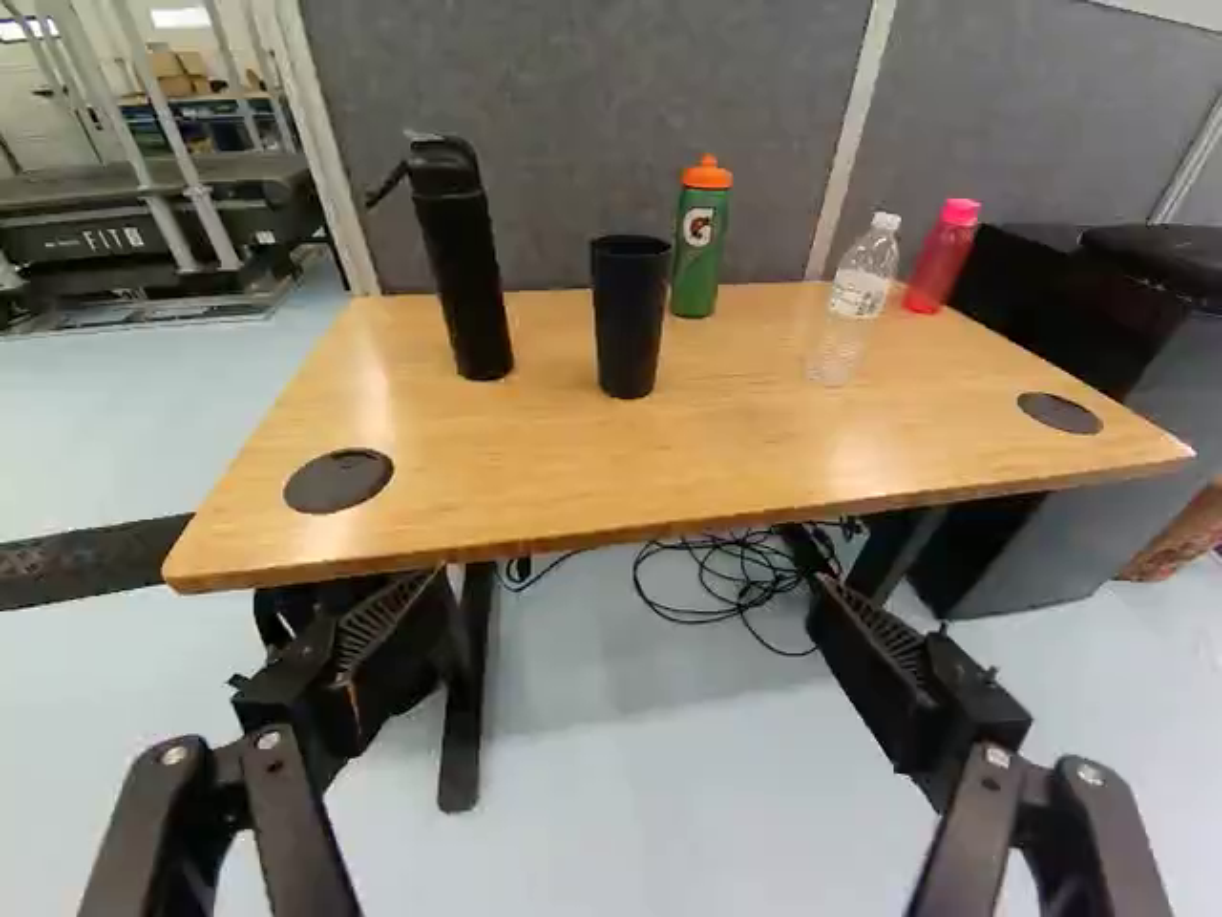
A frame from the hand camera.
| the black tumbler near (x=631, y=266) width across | 7.3 cm |
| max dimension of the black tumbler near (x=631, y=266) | 18.0 cm |
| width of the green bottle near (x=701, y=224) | 7.2 cm |
